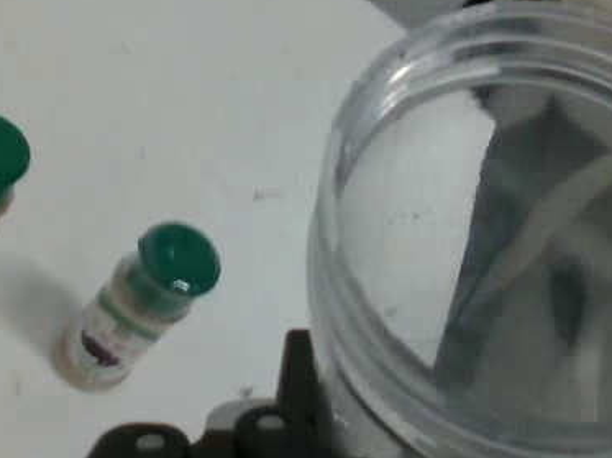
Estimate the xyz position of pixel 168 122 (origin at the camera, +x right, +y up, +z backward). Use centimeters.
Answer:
(-8.4, 6.5, -60.4)

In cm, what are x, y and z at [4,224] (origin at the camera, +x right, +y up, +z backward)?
(-15.3, 0.2, -50.4)

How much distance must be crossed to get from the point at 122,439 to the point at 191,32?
21.51 inches

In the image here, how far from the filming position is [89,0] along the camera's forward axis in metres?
0.624

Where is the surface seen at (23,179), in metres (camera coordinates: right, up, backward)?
(-0.149, 0.026, -0.525)

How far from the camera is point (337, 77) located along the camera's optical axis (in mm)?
715

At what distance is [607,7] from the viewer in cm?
121.0

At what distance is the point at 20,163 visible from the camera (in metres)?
0.404

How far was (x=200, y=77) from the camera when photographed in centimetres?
64.1

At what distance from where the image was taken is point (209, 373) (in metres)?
0.518

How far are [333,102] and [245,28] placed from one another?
0.260 ft

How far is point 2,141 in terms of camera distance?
1.328ft

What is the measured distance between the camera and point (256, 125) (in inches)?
25.37

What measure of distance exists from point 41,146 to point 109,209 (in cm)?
4.9

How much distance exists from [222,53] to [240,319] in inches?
8.04

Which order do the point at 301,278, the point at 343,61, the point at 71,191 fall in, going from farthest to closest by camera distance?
the point at 343,61 > the point at 301,278 > the point at 71,191

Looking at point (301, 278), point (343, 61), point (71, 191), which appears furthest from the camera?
point (343, 61)

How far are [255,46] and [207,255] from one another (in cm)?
29.4

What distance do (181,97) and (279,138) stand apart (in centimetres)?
7.0

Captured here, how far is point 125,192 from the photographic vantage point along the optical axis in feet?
1.824

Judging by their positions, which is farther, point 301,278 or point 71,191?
point 301,278
